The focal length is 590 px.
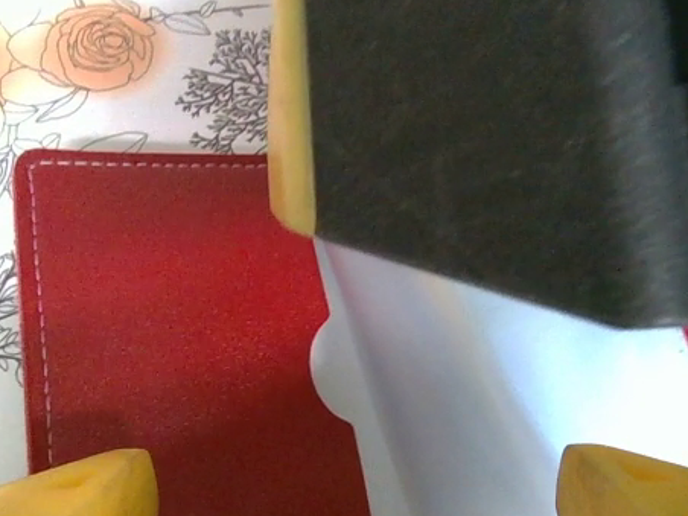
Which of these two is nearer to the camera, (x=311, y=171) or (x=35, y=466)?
(x=311, y=171)

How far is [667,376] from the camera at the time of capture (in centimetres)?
14.6

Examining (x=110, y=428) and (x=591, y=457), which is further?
(x=110, y=428)

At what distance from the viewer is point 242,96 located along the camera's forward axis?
0.501 feet

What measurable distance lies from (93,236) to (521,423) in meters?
0.101

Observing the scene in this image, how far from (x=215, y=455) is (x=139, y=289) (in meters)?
0.038

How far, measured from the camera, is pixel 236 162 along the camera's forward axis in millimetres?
140

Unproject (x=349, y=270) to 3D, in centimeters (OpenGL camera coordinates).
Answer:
(0.1, -0.3, -13.4)

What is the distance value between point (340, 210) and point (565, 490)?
0.204 ft

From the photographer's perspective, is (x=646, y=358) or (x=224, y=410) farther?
(x=646, y=358)

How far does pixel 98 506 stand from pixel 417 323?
0.076 m

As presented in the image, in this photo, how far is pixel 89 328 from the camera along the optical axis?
0.120m

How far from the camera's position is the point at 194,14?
6.22 inches

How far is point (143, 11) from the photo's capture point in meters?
0.156

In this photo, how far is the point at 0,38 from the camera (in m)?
0.146

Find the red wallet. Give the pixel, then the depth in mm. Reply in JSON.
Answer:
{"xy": [160, 349], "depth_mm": 121}

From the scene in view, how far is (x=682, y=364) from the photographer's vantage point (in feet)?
0.485

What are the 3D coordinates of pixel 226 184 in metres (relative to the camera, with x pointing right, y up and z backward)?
(-0.027, 0.017, -0.136)
